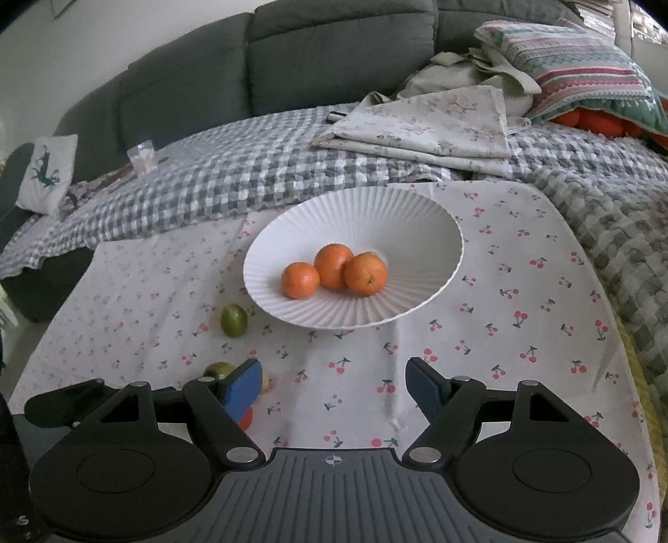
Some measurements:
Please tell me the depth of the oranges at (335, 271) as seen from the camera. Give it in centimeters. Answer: 28.4 cm.
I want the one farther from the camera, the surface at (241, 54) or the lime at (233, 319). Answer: The surface at (241, 54).
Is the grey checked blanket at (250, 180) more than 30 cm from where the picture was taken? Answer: Yes.
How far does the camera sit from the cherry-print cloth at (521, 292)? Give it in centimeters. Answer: 24.8 cm.
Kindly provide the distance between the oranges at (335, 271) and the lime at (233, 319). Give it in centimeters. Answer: 10.5 cm.
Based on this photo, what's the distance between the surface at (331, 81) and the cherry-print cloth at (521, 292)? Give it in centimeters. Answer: 78.8 cm.
